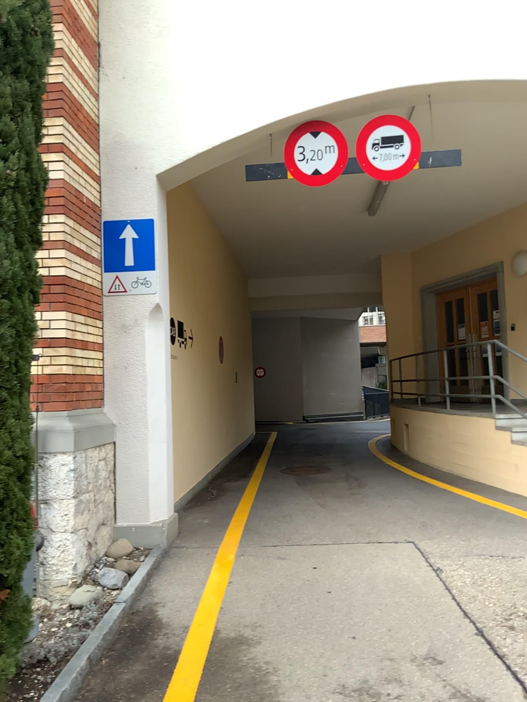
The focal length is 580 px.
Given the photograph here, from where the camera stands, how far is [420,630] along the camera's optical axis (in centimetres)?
341

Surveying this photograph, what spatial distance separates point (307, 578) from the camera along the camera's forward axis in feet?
13.9

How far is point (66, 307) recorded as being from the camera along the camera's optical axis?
15.1 feet

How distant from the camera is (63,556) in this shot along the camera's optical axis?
4324mm

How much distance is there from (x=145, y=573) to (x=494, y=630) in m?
2.47

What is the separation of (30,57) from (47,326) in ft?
7.22

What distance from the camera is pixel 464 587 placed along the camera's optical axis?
3996 millimetres

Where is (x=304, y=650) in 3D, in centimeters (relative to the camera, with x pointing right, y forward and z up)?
(24, 325, -171)

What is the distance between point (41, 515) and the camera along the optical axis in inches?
167

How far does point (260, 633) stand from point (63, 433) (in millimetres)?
2028

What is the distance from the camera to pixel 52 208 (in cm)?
452

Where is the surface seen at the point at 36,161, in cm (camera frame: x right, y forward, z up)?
(-108, 276, 86)

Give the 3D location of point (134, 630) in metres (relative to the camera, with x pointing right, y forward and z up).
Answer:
(-0.79, 3.58, -1.77)

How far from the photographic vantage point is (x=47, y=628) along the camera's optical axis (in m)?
3.48

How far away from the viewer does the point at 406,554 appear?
464 centimetres
